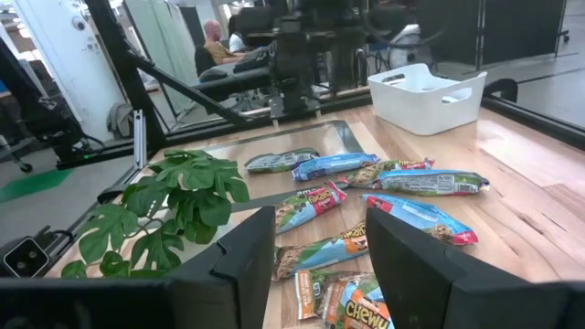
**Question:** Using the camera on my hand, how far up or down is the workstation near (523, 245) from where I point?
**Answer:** down: 11.0 cm

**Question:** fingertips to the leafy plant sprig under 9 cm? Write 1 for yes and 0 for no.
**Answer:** 0

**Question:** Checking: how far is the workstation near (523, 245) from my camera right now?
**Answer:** 27.5 cm

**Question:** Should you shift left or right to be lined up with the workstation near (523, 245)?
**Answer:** right

